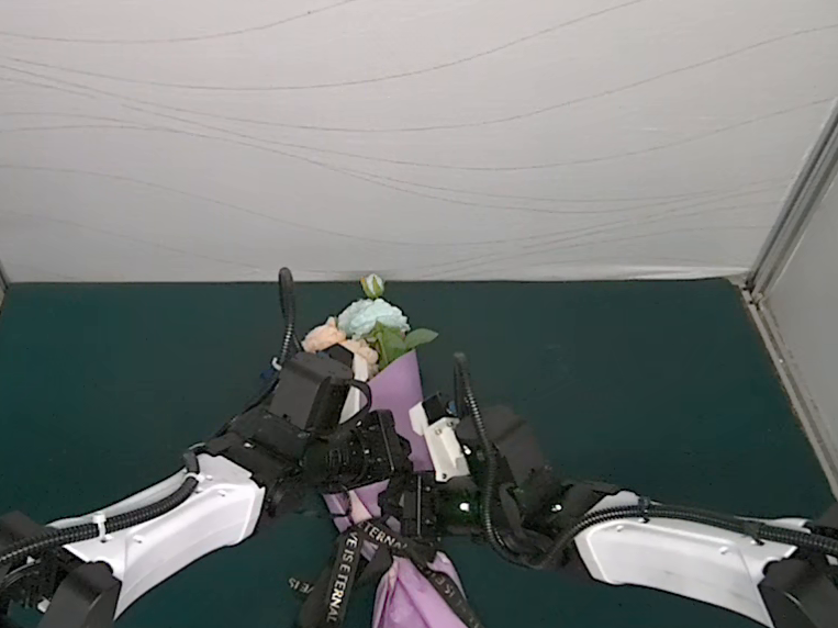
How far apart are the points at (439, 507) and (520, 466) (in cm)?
12.5
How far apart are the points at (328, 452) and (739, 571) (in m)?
0.36
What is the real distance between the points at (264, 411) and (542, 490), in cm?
25.9
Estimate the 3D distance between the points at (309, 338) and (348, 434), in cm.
34.1
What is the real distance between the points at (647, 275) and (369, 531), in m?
0.69
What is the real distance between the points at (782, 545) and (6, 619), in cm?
49.8
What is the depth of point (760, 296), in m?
1.28
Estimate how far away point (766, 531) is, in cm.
52.6
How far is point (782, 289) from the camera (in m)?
1.25
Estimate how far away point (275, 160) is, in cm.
109.5
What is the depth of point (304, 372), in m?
0.70
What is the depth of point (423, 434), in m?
0.84
